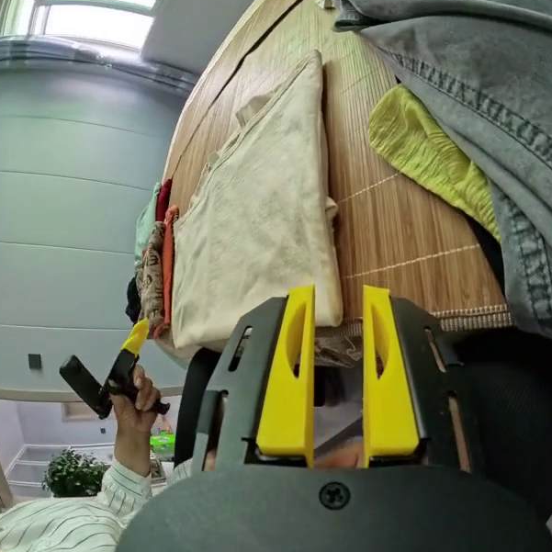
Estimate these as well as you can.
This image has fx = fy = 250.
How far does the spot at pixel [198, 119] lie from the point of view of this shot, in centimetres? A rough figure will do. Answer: 92
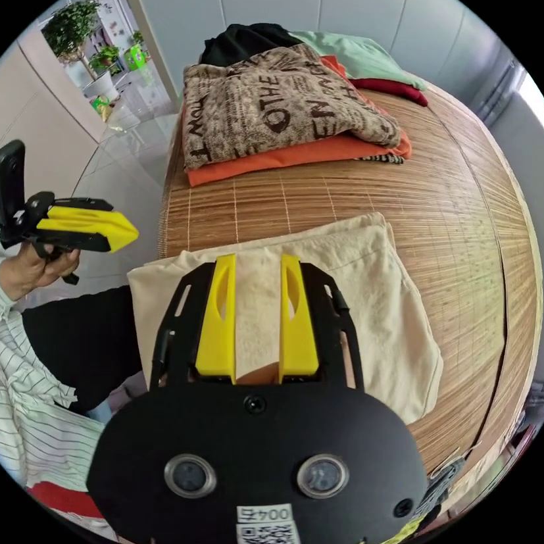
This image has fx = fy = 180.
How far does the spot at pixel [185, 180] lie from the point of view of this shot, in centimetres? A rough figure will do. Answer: 24
